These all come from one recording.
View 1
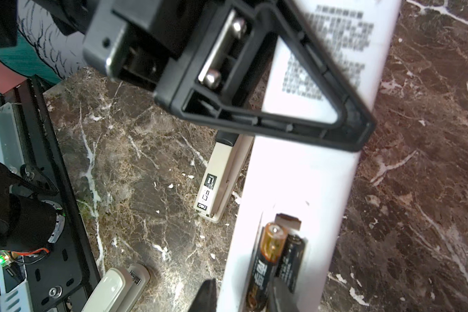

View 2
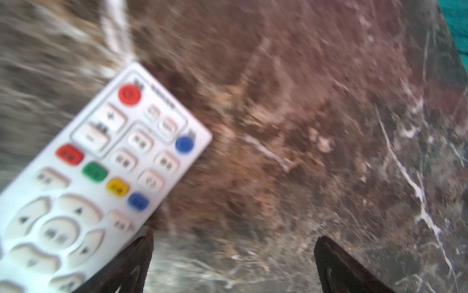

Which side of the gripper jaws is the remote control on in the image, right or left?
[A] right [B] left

B

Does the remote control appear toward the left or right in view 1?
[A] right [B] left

A

